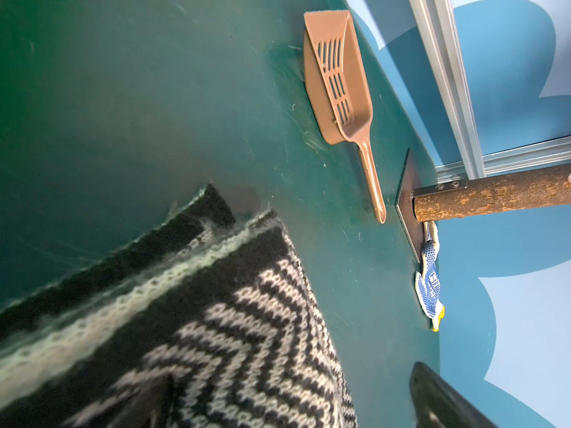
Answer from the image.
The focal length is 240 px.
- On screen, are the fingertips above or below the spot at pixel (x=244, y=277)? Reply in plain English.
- The fingertips appear below the spot at pixel (x=244, y=277) in the frame.
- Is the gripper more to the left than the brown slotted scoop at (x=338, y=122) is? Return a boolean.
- true
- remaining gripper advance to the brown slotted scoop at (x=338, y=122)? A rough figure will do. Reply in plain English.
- Moving straight along its axis, the tool tip reaches the level of the brown slotted scoop at (x=338, y=122) after 6 inches.
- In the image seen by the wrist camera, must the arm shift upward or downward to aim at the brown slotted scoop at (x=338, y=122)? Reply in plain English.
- To line up on the brown slotted scoop at (x=338, y=122), the camera view shows the gripper should go up.
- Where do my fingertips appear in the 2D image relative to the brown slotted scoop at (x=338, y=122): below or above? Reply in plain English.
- The fingertips appear below the brown slotted scoop at (x=338, y=122) in the 2D image.
